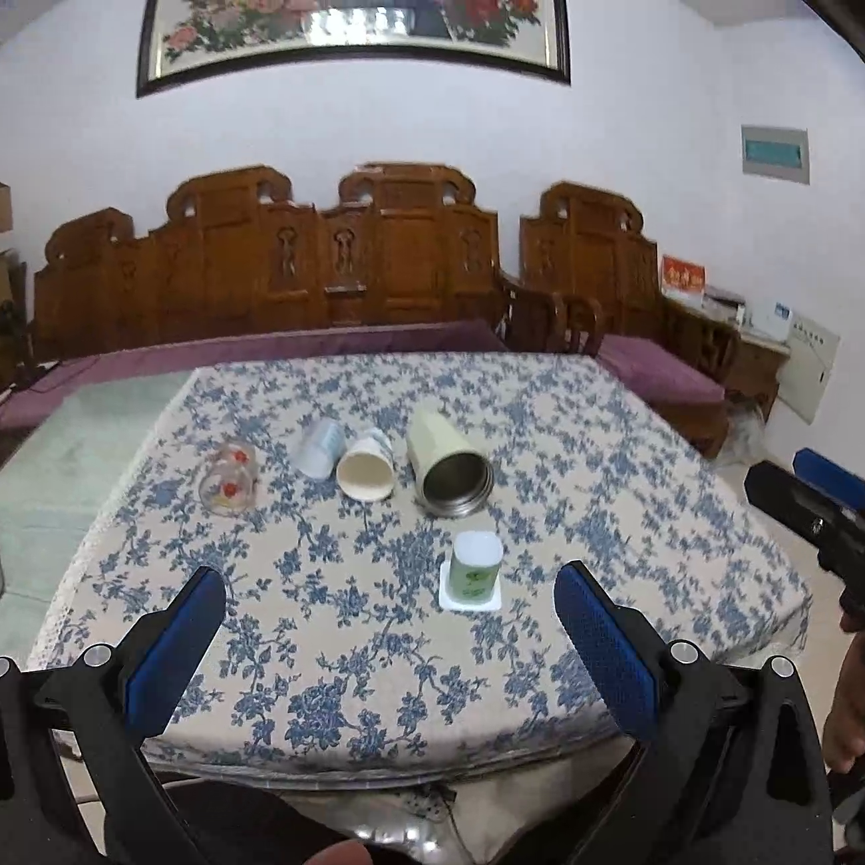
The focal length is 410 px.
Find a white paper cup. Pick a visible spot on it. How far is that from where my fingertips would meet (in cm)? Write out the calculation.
Where the fingertips would meet: at (390, 559), depth ≈ 13.1 cm
White paper cup: at (366, 466), depth ≈ 49.8 cm
Forward = object depth - fingertip depth = 49.8 - 13.1 = 36.7 cm
Right of the fingertips ≈ -2.9 cm
Down from the fingertips ≈ -1.8 cm
Total distance = √(forward² + right² + down²) = √(36.7² + (-2.9)² + (-1.8)²) = 36.9 cm
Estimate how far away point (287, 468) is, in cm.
57.0
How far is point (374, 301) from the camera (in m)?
1.483
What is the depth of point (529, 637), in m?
0.347
